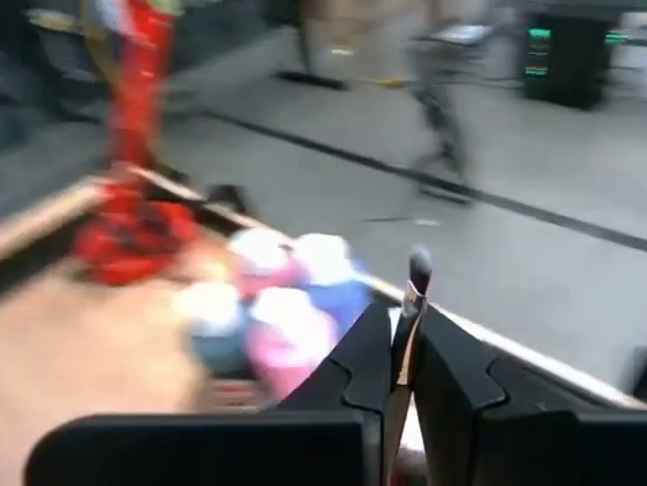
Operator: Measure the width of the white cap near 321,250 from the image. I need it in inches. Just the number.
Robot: 1.3
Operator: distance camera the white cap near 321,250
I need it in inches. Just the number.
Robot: 11.4
